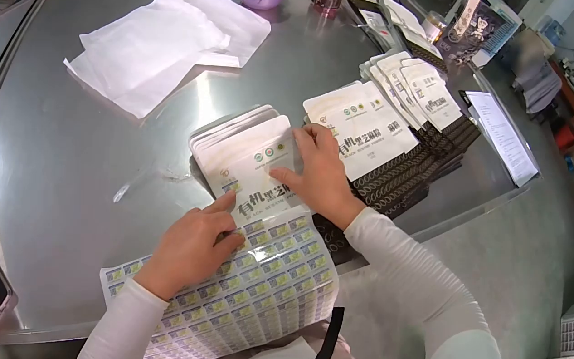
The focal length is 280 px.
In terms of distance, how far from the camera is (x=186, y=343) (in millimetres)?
295

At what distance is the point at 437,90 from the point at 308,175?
1.487 feet

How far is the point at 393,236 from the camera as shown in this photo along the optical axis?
0.317 m

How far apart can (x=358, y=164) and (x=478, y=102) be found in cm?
55.5

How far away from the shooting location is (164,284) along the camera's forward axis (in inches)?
9.49

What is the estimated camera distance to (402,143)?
0.492m

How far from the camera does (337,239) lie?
365 millimetres

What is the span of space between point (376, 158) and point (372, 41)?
41.3 centimetres

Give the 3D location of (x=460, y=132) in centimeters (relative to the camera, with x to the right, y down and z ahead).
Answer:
(38.5, -11.4, 52.8)

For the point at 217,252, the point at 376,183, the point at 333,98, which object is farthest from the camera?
the point at 333,98

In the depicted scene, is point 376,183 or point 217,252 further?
point 376,183

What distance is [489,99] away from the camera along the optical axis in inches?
28.88

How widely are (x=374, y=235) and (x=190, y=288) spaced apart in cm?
22.7

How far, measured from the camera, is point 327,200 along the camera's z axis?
340 mm

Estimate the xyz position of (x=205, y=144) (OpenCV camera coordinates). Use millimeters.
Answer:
(-111, -50, 370)

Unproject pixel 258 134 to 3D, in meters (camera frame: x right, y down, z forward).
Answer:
(-0.040, -0.064, 0.390)

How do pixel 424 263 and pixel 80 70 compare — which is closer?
pixel 424 263

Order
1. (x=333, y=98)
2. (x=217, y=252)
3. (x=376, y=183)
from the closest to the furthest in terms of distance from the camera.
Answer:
(x=217, y=252)
(x=376, y=183)
(x=333, y=98)

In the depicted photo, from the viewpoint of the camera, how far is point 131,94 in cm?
43.0

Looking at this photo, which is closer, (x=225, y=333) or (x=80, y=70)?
(x=225, y=333)

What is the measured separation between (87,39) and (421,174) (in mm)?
797

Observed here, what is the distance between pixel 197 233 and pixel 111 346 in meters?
0.151

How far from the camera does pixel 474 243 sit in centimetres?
129.0
